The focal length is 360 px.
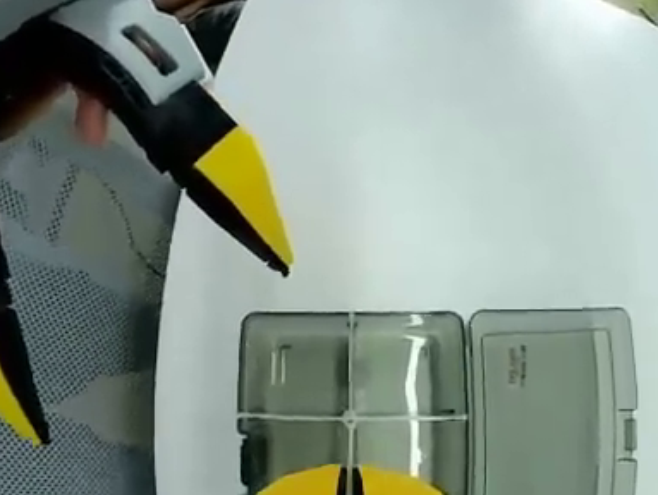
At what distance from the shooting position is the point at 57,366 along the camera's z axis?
0.632ft

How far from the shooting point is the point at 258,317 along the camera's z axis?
0.18m

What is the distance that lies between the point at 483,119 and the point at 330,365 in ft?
0.81

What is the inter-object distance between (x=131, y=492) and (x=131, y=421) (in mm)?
59

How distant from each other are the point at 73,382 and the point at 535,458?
0.31 m

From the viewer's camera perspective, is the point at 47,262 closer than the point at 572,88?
Yes

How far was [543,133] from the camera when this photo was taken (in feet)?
0.93

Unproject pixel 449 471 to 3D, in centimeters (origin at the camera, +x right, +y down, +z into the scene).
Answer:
(6.7, 12.2, 16.4)

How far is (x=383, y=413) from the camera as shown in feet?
0.65

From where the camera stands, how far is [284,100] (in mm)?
315

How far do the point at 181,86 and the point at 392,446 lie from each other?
210 mm

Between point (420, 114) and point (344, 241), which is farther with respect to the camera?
point (420, 114)

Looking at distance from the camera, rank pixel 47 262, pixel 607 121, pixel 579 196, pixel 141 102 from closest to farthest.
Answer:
pixel 141 102, pixel 47 262, pixel 579 196, pixel 607 121

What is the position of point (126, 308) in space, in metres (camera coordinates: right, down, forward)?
(-0.159, 0.042, 0.250)

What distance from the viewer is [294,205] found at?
265mm

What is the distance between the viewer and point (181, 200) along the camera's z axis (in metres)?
0.28

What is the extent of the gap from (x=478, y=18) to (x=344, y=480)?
19.68 inches

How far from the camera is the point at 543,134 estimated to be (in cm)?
28.2

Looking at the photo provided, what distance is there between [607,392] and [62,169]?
396 mm

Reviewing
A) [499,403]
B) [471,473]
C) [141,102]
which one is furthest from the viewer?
[499,403]

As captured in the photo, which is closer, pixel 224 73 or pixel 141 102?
pixel 141 102

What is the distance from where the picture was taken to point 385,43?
1.130ft

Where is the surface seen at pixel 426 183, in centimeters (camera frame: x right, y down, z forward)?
(7.3, -5.0, 26.5)
